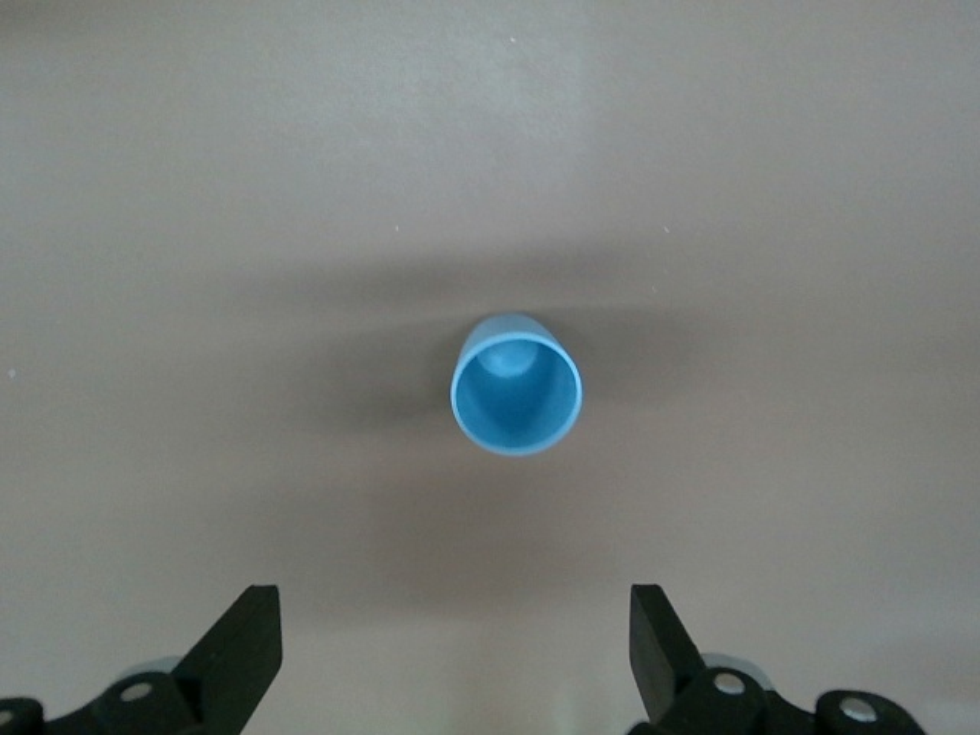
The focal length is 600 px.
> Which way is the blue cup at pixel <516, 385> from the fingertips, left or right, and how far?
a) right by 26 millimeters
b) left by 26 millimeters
a) right by 26 millimeters
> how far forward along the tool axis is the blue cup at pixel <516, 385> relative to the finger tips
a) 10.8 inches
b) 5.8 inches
a) 10.8 inches
